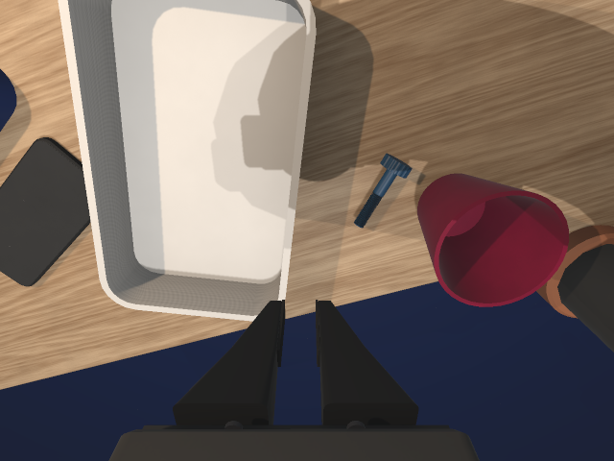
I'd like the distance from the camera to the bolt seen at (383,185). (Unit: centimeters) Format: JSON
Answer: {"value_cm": 28.0}
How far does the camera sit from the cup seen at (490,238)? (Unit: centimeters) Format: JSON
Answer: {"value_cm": 28.7}
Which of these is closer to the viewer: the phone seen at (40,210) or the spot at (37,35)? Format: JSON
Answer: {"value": "spot at (37,35)"}
